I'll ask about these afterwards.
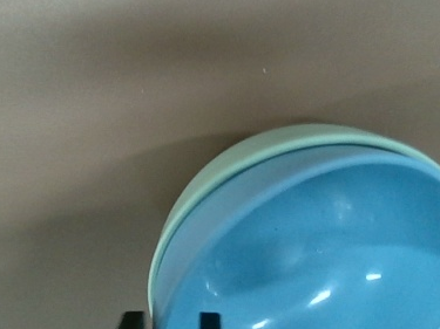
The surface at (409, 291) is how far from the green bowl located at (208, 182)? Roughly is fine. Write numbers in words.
One hundred one millimetres.

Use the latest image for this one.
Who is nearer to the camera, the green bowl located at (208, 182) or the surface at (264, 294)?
The green bowl located at (208, 182).

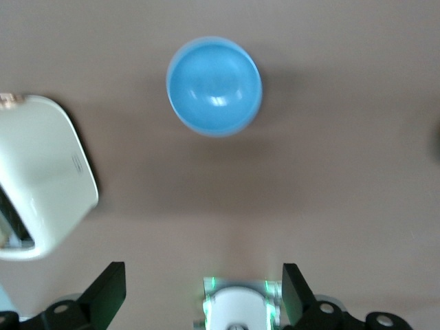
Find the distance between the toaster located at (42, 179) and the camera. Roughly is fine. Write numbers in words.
Three hundred ninety-three millimetres.

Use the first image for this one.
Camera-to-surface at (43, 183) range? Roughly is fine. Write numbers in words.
Two hundred seven millimetres.

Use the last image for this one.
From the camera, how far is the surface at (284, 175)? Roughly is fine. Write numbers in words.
Four hundred ninety-four millimetres.

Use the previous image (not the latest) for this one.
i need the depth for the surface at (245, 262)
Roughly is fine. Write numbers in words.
Two hundred eleven millimetres.

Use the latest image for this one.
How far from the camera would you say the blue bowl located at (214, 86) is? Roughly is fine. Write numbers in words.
Four hundred eighteen millimetres.

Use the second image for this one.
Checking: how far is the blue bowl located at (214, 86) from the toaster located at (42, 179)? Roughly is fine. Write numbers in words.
Two hundred ninety-four millimetres.

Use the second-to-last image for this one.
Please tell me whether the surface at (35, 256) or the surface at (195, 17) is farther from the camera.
The surface at (35, 256).

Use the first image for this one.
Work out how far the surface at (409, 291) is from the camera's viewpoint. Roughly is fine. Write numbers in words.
One hundred ninety-eight millimetres.

